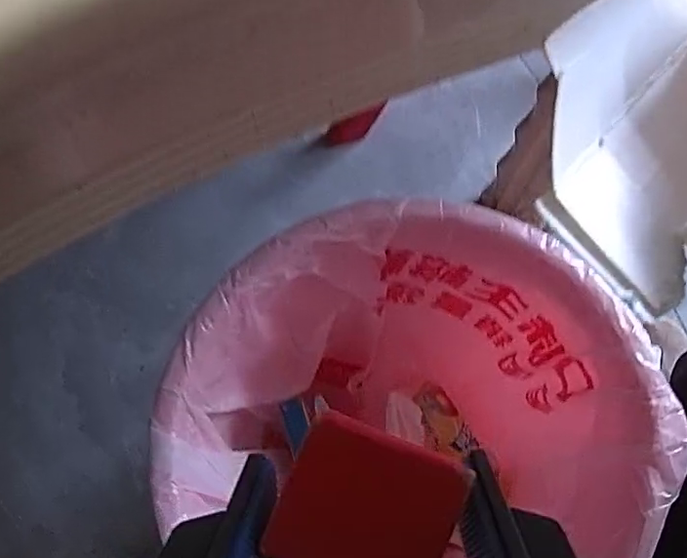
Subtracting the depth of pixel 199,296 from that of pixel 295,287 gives -252 mm.
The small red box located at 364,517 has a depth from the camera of 94 mm.
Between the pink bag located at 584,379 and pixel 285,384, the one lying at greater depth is pixel 285,384.
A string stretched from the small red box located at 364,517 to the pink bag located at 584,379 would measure 262 mm.
